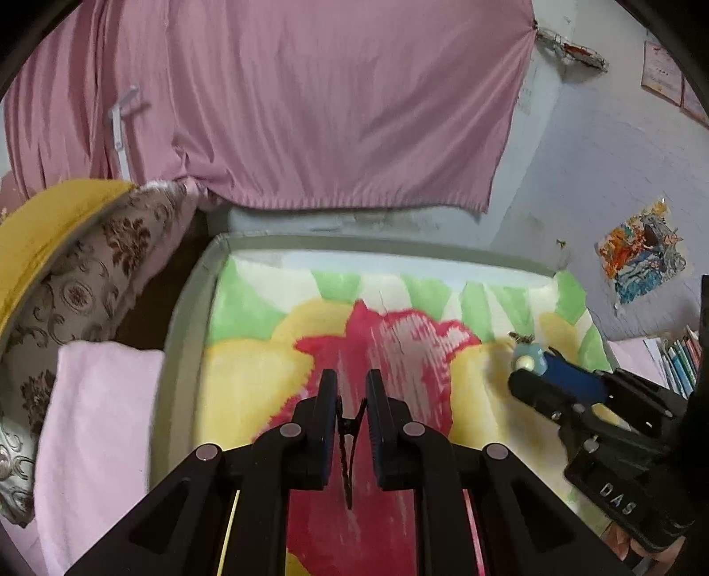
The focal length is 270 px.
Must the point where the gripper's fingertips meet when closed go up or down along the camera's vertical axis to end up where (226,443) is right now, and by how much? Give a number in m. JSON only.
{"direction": "down", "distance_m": 0.034}

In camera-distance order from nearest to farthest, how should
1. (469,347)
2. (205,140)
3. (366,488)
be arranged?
1. (366,488)
2. (469,347)
3. (205,140)

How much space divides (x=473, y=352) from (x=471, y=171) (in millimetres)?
1038

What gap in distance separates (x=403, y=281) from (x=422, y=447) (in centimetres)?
16.5

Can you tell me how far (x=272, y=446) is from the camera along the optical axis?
0.216 feet

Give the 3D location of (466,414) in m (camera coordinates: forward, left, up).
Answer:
(0.150, -0.072, -0.066)

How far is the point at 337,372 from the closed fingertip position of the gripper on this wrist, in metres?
0.027

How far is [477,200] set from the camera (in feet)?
3.397

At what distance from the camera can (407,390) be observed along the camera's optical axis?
157 mm

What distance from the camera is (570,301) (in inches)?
8.82

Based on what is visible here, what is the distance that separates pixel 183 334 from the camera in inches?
5.01

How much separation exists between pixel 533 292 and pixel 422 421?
8.02 inches

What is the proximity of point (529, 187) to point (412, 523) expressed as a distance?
133.8 cm

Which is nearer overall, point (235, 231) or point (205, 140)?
point (205, 140)

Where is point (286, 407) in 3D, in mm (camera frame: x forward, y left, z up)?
(137, 35, -53)

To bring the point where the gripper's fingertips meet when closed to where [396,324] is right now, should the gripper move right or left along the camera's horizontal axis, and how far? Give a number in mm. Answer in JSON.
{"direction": "right", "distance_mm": 32}

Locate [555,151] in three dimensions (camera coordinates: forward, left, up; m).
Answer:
(0.761, -0.861, 0.668)

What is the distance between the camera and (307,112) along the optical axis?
74.2 cm

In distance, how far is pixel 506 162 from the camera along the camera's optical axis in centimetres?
91.6

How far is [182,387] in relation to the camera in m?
0.115

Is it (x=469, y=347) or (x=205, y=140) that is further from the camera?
(x=205, y=140)

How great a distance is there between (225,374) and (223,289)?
6.2cm

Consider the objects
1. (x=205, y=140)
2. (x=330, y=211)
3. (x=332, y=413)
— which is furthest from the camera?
(x=330, y=211)

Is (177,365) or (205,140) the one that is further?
(205,140)

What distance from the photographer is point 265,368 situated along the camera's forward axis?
0.150m

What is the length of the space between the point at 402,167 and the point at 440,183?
17.8 cm

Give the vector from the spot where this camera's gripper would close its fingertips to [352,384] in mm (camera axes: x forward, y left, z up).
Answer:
(22, -1, -8)
